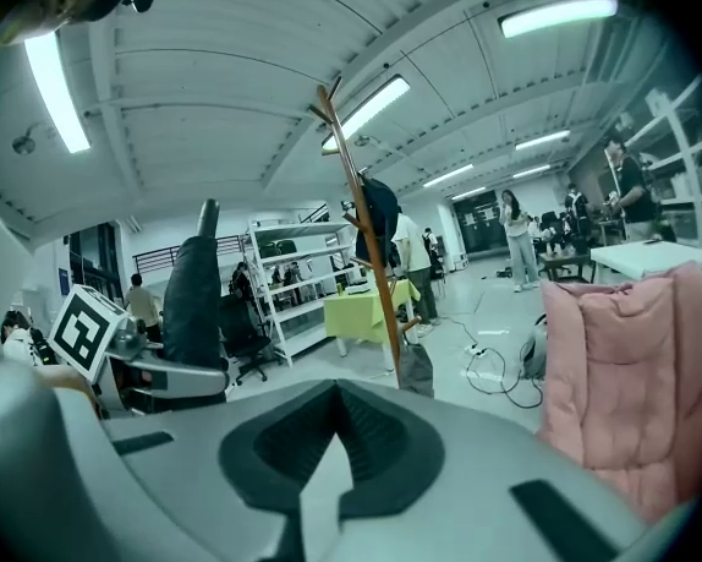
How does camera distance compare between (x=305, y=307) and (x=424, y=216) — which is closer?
(x=305, y=307)

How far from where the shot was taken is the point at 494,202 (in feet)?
14.774

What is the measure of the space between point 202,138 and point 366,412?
2740 mm

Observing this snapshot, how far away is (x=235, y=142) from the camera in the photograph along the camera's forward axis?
1733 mm

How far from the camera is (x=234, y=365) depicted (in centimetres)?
235.0

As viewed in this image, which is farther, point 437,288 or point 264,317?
point 437,288

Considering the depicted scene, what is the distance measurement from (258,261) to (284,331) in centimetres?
129.4

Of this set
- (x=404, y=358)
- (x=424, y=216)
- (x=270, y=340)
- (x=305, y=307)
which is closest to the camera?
(x=404, y=358)

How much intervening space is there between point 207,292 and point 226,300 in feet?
8.437

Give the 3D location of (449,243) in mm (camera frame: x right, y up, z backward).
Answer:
(2763, 1070, -4868)

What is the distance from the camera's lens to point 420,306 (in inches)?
92.44

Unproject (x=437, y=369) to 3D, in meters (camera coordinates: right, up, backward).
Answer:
(0.751, -0.748, -1.429)

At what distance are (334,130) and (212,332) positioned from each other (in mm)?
645

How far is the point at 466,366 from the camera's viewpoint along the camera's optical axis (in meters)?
1.321

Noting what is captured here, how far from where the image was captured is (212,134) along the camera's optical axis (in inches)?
56.54

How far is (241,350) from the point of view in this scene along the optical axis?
2.034 metres

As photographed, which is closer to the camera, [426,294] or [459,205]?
[426,294]

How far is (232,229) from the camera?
3.513 m

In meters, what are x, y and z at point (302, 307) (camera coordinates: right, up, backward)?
(-0.686, -0.383, -2.547)

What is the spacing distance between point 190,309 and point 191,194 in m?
3.425

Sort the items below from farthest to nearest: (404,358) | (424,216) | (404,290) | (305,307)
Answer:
(424,216), (305,307), (404,290), (404,358)

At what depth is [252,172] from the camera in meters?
2.431

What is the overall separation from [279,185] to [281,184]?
0.050 meters
